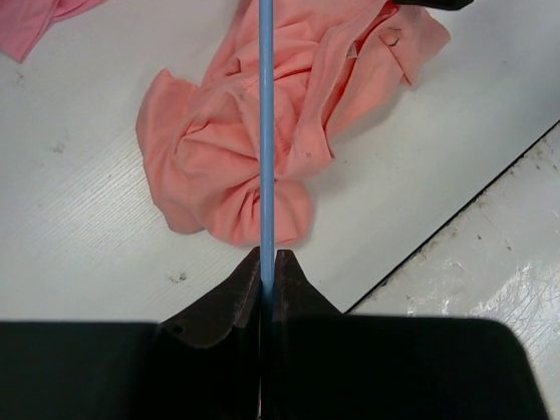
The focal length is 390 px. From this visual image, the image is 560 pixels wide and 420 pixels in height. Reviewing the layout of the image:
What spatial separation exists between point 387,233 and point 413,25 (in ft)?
0.689

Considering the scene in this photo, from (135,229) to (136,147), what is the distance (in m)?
0.087

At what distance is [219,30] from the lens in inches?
17.15

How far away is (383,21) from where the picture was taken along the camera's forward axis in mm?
365

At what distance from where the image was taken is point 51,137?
0.415 metres

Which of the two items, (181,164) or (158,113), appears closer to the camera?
(181,164)

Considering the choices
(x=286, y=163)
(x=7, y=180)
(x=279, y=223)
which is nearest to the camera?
(x=286, y=163)

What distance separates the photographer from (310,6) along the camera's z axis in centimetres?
36.7

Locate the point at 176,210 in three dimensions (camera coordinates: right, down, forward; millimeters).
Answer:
(-100, 0, 381)

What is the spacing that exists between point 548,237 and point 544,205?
3.5 centimetres

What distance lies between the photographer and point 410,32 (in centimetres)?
37.3

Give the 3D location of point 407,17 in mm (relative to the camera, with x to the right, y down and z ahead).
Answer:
(121, -182, 367)

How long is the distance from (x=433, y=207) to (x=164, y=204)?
28.6 cm

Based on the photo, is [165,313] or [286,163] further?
[165,313]

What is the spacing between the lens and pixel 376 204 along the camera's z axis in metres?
0.428

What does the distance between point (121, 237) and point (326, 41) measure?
11.02 inches

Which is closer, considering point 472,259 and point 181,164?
point 181,164

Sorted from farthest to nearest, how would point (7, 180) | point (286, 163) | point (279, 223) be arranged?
point (7, 180) > point (279, 223) > point (286, 163)

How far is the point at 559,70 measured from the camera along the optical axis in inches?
17.94

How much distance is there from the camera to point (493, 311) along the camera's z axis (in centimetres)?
42.4

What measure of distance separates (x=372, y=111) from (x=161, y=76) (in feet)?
0.753

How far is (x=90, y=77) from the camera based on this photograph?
0.423 meters

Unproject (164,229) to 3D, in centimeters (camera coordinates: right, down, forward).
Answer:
(-12.2, 2.0, 41.3)
